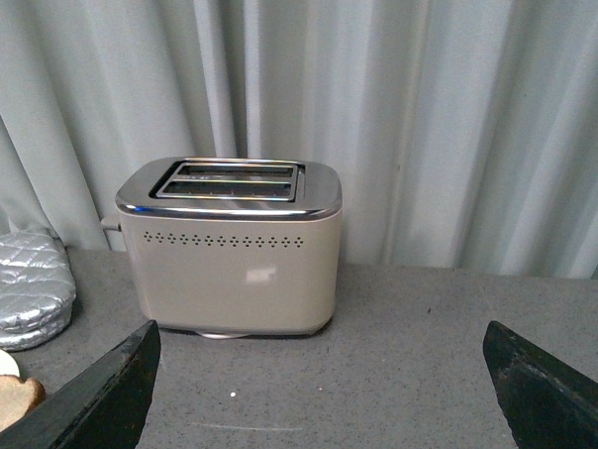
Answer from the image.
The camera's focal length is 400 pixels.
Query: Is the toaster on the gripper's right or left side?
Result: left
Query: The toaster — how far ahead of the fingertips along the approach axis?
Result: around 280 mm
